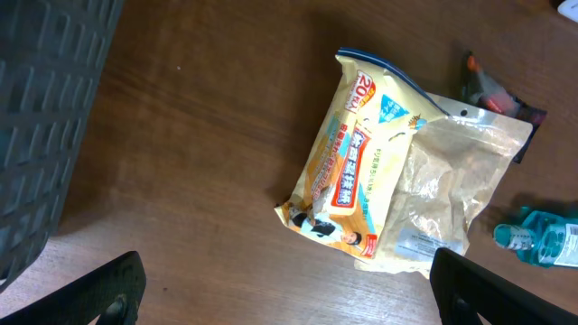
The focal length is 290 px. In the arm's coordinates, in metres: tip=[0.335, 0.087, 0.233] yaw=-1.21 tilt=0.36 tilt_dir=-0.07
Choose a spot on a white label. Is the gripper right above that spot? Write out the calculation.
White label: pixel (416, 245)
Where the gripper would land: (256, 164)
Offset right in the image ≈ 0.190 m
Offset up in the image ≈ -0.096 m
Image right, in the arm's axes = (cos(yaw), sin(yaw)) = (cos(-1.21), sin(-1.21)) = (0.353, -0.936)
Image up, in the arm's axes = (-sin(yaw), cos(yaw)) = (0.936, 0.353)
Move = offset right × image right + offset up × image up = 0.190 × (0.353, -0.936) + (-0.096) × (0.936, 0.353) = (-0.023, -0.212) m
New position = tip + move = (0.335, 0.087) + (-0.023, -0.212) = (0.312, -0.125) m
Length of the move = √((-0.023)² + (-0.212)²) = 0.213 m
Lined up (within 0.02 m)? 0.213 ≥ 0.02, so no
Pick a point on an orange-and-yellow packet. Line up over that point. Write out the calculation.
Orange-and-yellow packet: pixel (334, 211)
Where the gripper would land: (256, 164)
Offset right in the image ≈ 0.077 m
Offset up in the image ≈ -0.042 m
Image right, in the arm's axes = (cos(yaw), sin(yaw)) = (cos(-1.21), sin(-1.21)) = (0.353, -0.936)
Image up, in the arm's axes = (-sin(yaw), cos(yaw)) = (0.936, 0.353)
Move = offset right × image right + offset up × image up = 0.077 × (0.353, -0.936) + (-0.042) × (0.936, 0.353) = (-0.012, -0.087) m
New position = tip + move = (0.335, 0.087) + (-0.012, -0.087) = (0.323, 0.000) m
Length of the move = √((-0.012)² + (-0.087)²) = 0.088 m
Already lined up (within 0.02 m)? 0.088 ≥ 0.02, so no
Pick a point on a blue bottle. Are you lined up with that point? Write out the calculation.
Blue bottle: pixel (543, 239)
Where the gripper would land: (256, 164)
Offset right in the image ≈ 0.359 m
Offset up in the image ≈ -0.095 m
Image right, in the arm's axes = (cos(yaw), sin(yaw)) = (cos(-1.21), sin(-1.21)) = (0.353, -0.936)
Image up, in the arm's axes = (-sin(yaw), cos(yaw)) = (0.936, 0.353)
Move = offset right × image right + offset up × image up = 0.359 × (0.353, -0.936) + (-0.095) × (0.936, 0.353) = (0.038, -0.370) m
New position = tip + move = (0.335, 0.087) + (0.038, -0.370) = (0.373, -0.283) m
Length of the move = √(0.038² + (-0.370)²) = 0.372 m
Lined up (within 0.02 m)? 0.372 ≥ 0.02, so no
